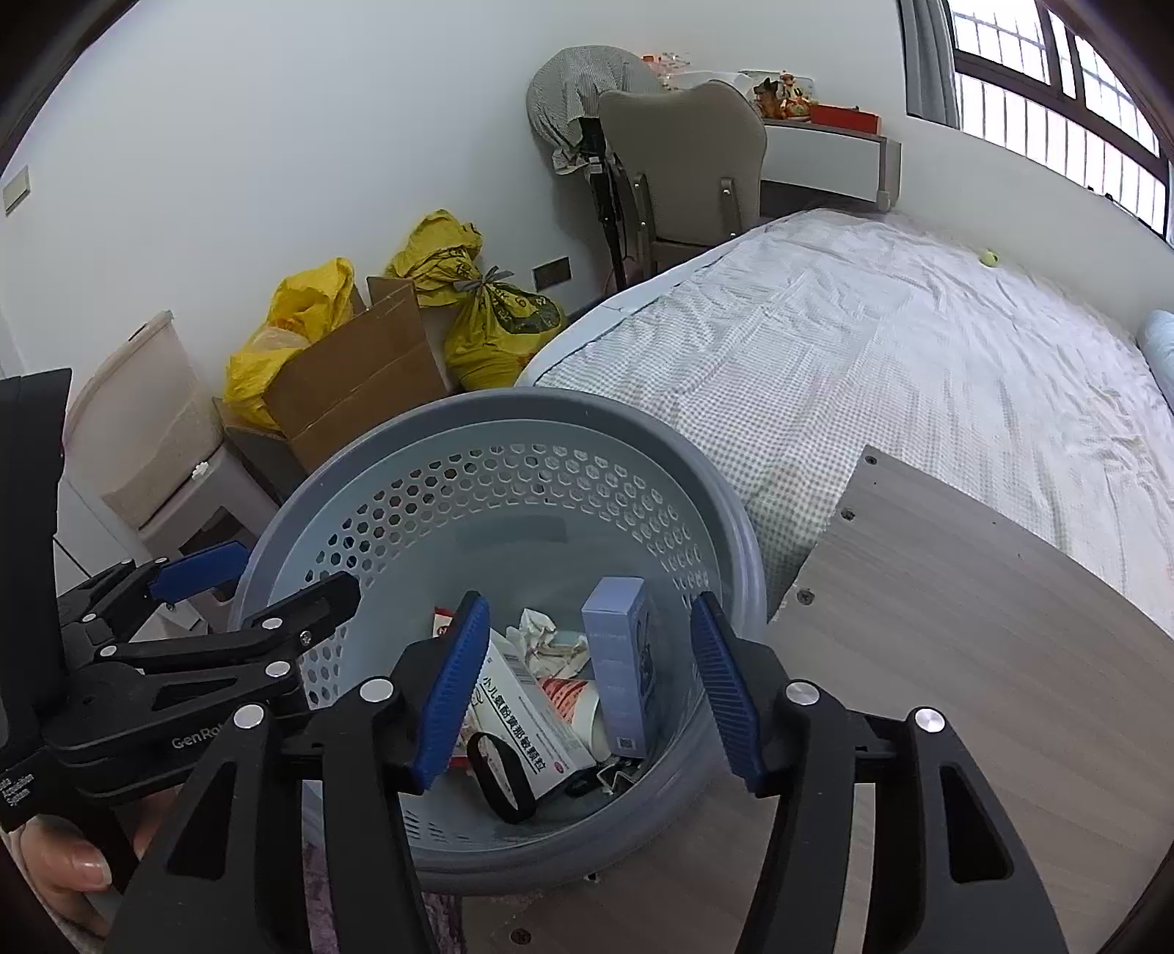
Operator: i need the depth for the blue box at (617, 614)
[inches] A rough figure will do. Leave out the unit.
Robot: 11
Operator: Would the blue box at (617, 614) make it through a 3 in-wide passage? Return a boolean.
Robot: true
